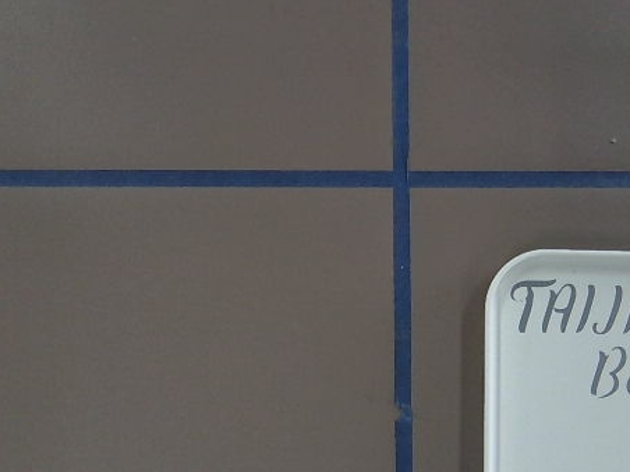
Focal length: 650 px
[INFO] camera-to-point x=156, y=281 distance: 37.8 cm
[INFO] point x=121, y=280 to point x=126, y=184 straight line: 5.5 cm
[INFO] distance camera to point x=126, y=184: 38.4 cm
